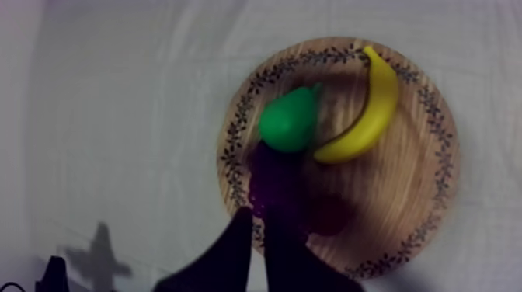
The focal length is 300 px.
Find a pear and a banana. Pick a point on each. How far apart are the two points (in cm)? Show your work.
Pear: at (289, 120), depth ≈ 33.6 cm
Banana: at (366, 116), depth ≈ 32.2 cm
Gap across the image ≈ 8.5 cm
Depth gap = 33.6 − 32.2 = 1.4 cm
Total distance = √(gap across the image² + depth gap²) = √(8.5² + 1.4²) = 8.6 cm
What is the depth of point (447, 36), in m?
0.32
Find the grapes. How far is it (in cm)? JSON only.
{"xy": [276, 186], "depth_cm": 33.8}
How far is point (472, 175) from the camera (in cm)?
31.9
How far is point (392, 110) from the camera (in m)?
0.31
